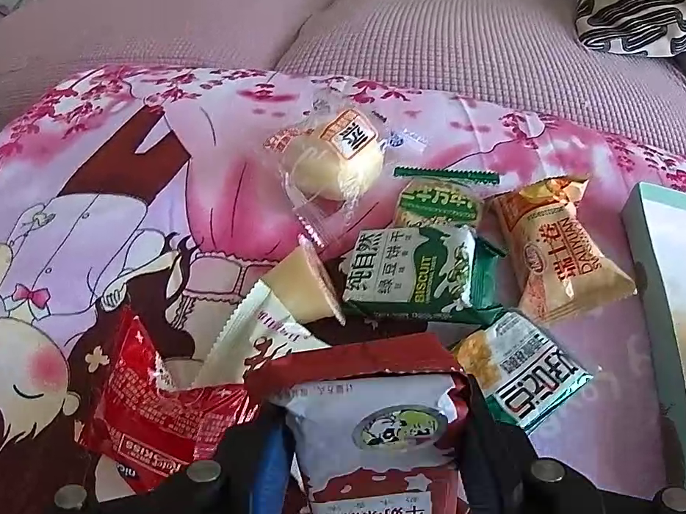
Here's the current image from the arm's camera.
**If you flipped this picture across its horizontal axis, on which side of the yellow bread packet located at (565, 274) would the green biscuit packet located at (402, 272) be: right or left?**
left

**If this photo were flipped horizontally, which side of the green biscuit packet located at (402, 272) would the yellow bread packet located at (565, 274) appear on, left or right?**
left

